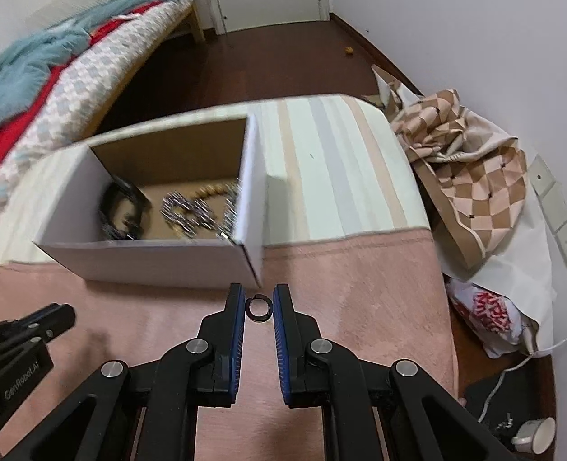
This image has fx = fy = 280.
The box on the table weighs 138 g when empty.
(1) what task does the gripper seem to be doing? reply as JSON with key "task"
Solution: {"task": "picking up a small ring-shaped item next to a box"}
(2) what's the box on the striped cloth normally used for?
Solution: Holding and storing small items
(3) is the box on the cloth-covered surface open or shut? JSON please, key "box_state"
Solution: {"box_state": "open"}
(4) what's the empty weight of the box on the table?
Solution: The box weighs 138 g when empty.
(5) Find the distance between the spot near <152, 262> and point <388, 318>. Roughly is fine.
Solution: 167 mm
